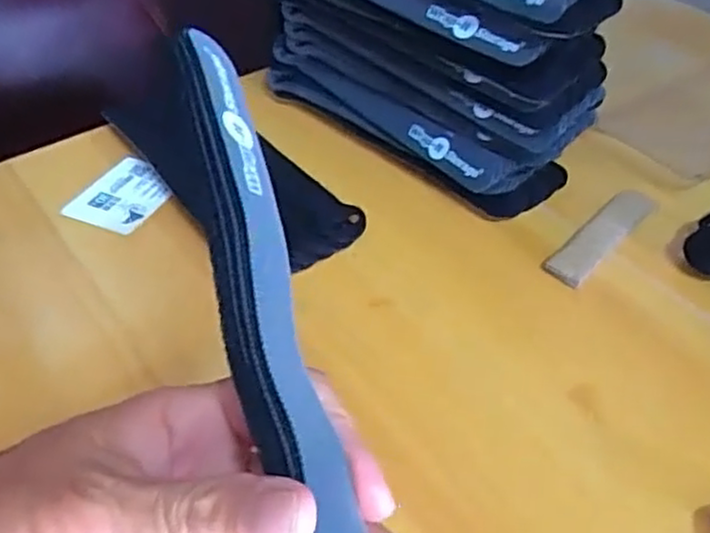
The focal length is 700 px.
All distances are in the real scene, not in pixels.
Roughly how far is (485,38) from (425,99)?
0.069 meters

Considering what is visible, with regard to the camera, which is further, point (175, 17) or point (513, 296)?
point (175, 17)

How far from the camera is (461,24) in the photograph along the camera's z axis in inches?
13.70

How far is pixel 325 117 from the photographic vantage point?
468mm

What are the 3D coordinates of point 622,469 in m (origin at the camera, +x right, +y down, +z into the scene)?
(0.110, 0.083, 0.282)

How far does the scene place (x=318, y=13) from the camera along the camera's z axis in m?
0.423

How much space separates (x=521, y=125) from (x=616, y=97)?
6.43 inches

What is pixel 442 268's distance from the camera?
36.4cm

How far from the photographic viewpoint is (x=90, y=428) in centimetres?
19.7

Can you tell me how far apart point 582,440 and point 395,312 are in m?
0.106

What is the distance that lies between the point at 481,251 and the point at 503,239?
0.016m

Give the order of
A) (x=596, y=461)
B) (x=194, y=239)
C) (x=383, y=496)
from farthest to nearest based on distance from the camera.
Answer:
(x=194, y=239) → (x=596, y=461) → (x=383, y=496)

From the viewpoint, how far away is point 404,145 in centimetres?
42.1

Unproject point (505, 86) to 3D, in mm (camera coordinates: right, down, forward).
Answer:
(76, -91, 347)

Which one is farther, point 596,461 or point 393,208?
point 393,208

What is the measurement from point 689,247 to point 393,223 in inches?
6.26

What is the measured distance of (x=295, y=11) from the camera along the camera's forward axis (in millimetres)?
439

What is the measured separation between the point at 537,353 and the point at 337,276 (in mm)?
108

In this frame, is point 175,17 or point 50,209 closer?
point 50,209

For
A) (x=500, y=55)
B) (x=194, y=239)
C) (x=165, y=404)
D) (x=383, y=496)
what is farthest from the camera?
(x=194, y=239)

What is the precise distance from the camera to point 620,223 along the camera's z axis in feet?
1.227

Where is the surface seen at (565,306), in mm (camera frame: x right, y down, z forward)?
(104, 20, 342)

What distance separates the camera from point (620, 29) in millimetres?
545
